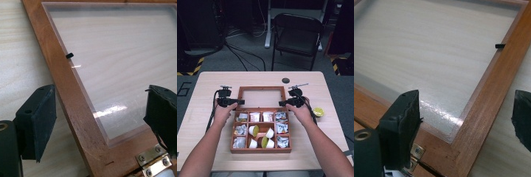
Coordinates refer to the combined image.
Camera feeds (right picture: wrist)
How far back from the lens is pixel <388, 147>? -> 7.1 centimetres
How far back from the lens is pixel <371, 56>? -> 22.8 centimetres
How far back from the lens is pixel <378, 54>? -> 22.5 centimetres
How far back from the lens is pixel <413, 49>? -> 21.0 centimetres
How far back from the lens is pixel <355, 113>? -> 13.8 centimetres
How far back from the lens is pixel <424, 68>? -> 19.5 centimetres
